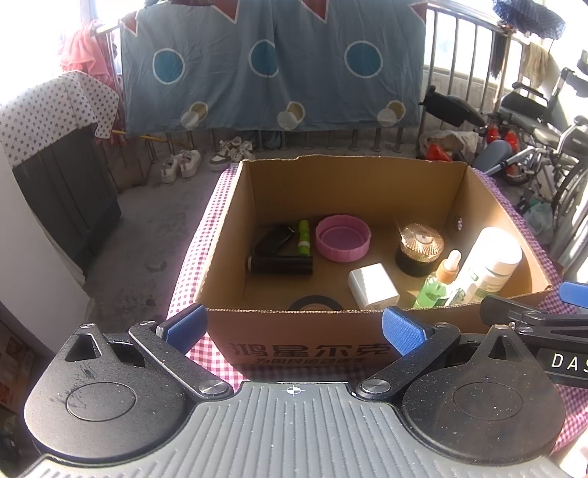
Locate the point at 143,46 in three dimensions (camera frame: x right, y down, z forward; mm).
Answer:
(-812, -1052, 1030)

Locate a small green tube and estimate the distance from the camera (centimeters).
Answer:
[303, 238], 34.6 centimeters

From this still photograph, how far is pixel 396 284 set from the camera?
0.308 metres

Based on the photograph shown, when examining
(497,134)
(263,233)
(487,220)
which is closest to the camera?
(487,220)

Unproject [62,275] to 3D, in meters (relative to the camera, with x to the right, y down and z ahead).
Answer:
(-0.763, 0.107, 0.658)

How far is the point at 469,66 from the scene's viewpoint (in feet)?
3.734

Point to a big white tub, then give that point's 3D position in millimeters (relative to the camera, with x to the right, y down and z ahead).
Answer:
(489, 267), at (175, 22, 204)

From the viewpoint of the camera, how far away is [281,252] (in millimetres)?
345

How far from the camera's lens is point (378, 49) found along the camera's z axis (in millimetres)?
1117

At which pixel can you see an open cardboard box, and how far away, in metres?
(228, 228), 0.247 metres

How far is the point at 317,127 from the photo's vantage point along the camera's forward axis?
56.97 inches

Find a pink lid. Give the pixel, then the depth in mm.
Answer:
(344,238), 353 mm

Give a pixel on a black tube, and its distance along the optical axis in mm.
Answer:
(281,265), 316 mm

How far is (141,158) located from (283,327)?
172.0 centimetres

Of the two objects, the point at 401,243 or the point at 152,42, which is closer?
the point at 401,243

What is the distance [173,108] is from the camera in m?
1.310

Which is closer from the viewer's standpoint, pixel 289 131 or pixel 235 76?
pixel 235 76

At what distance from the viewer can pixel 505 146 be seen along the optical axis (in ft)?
2.589

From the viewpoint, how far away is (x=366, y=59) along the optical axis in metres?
1.159

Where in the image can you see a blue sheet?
(272, 70)

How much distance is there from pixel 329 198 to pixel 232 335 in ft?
0.727

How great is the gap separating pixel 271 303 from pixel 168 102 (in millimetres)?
1466

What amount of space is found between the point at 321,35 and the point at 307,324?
1.411 m
